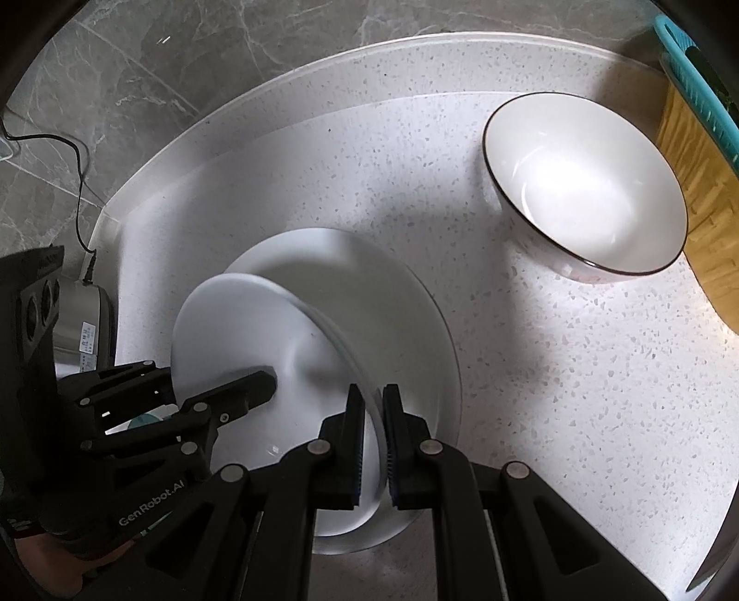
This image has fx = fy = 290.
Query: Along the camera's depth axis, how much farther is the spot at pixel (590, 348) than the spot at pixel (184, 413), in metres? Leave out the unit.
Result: 0.029
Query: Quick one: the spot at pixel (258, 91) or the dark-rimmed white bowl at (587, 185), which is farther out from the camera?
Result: spot at pixel (258, 91)
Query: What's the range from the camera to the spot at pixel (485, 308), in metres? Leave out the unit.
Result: 0.165
